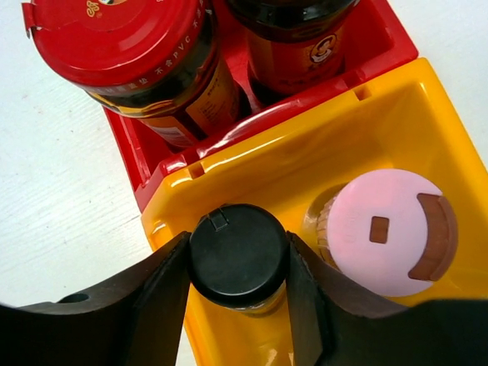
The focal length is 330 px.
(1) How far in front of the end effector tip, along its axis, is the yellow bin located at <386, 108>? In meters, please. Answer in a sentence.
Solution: The remaining forward travel before the fingers are even with the yellow bin located at <386, 108> is 0.066 meters.
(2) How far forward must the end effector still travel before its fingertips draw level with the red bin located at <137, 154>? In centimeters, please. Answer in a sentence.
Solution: Along the tool axis, the red bin located at <137, 154> sits beyond the tool tip by 7.5 centimeters.
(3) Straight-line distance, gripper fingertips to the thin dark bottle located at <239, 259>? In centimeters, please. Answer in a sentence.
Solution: The gap between the jaw tips and the thin dark bottle located at <239, 259> is about 2.4 centimeters.
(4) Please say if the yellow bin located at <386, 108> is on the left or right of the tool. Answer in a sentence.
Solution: To grasp the yellow bin located at <386, 108>, the jaws have to slide right.
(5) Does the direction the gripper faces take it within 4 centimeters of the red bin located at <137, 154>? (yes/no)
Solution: No
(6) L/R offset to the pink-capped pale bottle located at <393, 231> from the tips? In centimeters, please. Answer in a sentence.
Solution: The horizontal offset in the image from the tool tip to the pink-capped pale bottle located at <393, 231> is 5.6 centimeters right.
